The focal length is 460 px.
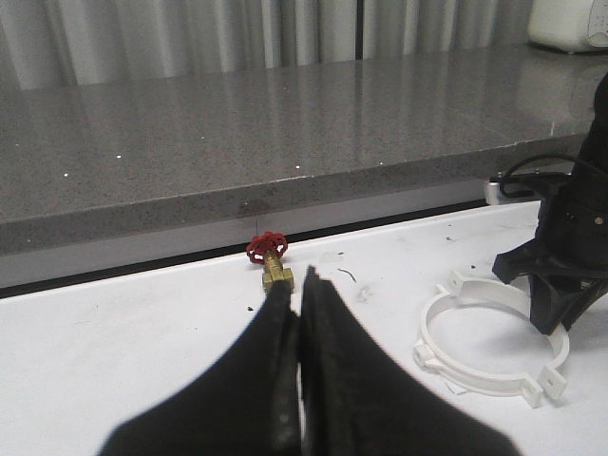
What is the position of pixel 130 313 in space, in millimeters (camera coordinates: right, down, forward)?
(-192, 118, 515)

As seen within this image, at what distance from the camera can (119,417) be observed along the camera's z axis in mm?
400

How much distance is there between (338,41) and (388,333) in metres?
0.91

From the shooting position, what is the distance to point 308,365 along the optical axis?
9.8cm

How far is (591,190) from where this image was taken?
365 millimetres

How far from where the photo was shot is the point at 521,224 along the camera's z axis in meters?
0.65

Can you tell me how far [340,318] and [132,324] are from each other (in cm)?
45.7

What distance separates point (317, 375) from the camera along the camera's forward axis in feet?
0.28

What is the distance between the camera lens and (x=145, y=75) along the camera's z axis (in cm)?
112.2

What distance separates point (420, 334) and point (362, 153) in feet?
0.89

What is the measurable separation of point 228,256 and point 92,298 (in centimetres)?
16.5

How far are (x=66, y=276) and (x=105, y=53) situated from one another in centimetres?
66.7

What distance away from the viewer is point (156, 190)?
57.1 centimetres

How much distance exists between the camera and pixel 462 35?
1.32 m

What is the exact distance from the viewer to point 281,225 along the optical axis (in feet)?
2.03

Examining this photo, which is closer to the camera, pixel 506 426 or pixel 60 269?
pixel 506 426

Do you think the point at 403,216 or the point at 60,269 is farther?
the point at 403,216

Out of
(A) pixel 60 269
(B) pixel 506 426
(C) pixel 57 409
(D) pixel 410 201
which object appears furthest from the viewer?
(D) pixel 410 201

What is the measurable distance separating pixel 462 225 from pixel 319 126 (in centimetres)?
27.1

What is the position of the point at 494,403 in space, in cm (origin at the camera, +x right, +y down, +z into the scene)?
(16.0, 16.5, 39.6)

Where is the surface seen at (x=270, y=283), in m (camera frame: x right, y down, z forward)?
(-0.039, 0.086, 0.521)

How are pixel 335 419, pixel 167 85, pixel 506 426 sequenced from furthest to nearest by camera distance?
pixel 167 85 > pixel 506 426 > pixel 335 419

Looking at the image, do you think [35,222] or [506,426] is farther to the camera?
[35,222]
